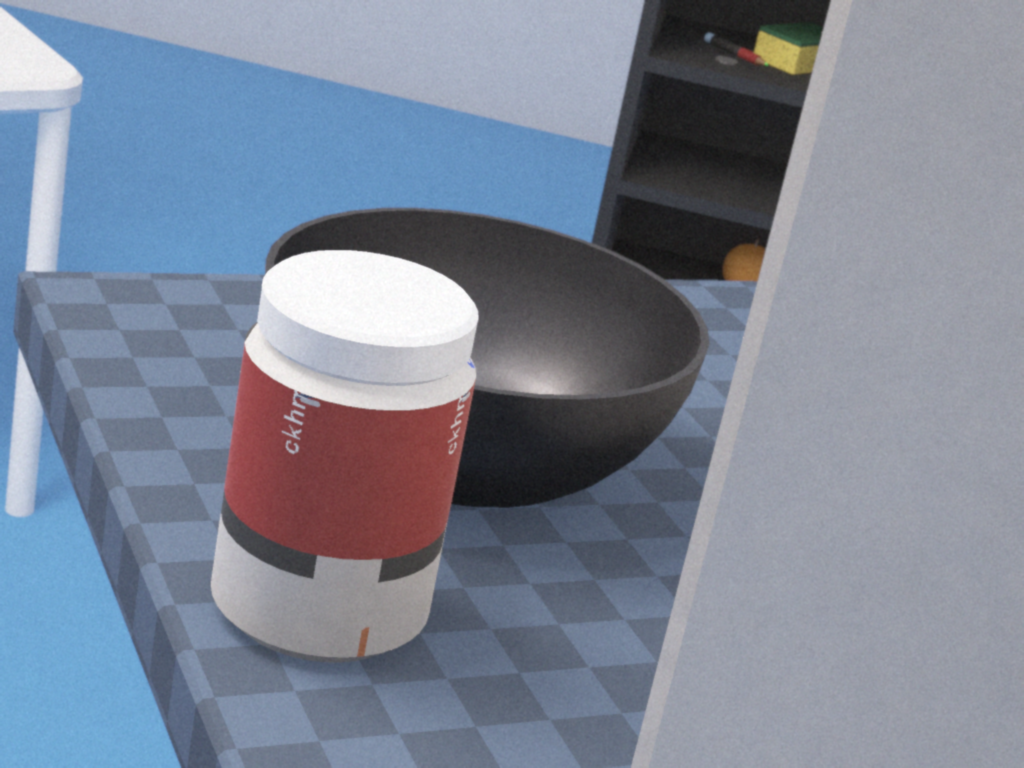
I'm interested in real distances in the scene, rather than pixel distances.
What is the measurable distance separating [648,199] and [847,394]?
77.42 inches

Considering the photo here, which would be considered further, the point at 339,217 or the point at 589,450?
the point at 339,217

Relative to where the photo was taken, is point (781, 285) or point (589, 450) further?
point (589, 450)

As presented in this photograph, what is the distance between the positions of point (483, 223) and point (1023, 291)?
460 mm

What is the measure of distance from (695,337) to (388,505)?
177 mm

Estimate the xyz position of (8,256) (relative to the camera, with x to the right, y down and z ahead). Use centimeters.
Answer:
(-65.2, -16.5, 251.0)

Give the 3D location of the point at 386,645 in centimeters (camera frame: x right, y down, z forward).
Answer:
(-3.7, 7.6, 56.7)

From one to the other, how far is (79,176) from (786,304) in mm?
2610

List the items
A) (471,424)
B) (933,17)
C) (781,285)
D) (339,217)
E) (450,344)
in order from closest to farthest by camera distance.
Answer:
1. (933,17)
2. (781,285)
3. (450,344)
4. (471,424)
5. (339,217)

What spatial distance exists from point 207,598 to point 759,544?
303 millimetres

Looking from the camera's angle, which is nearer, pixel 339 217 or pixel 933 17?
pixel 933 17

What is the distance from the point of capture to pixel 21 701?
5.517ft

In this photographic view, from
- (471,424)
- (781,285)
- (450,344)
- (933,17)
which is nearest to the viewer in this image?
(933,17)

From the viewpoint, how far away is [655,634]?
0.616 meters

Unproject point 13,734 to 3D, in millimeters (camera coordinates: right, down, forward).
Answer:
(-422, 296, 1639)

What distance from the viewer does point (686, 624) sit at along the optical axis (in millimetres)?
325

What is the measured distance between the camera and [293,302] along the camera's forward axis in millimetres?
530

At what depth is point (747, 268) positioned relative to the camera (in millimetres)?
2373

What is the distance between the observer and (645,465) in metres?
0.721

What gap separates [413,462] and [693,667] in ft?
0.723

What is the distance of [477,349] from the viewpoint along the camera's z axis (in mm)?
740

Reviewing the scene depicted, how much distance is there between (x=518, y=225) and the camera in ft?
2.421

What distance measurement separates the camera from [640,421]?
630 mm
